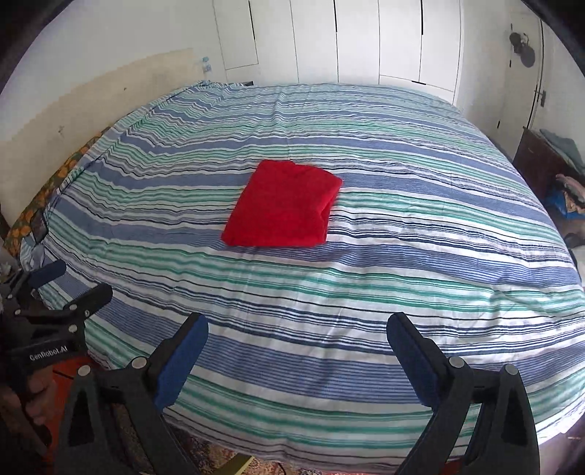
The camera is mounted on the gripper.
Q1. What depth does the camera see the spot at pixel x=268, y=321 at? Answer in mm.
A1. 288 mm

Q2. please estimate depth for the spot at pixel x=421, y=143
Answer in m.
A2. 0.574 m

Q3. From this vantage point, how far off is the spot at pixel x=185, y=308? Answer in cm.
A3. 31.1 cm

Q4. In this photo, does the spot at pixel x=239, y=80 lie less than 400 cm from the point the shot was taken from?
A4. yes

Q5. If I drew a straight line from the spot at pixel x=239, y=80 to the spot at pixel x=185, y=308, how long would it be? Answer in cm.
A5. 235.0 cm

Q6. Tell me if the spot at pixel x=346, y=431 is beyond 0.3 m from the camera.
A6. no

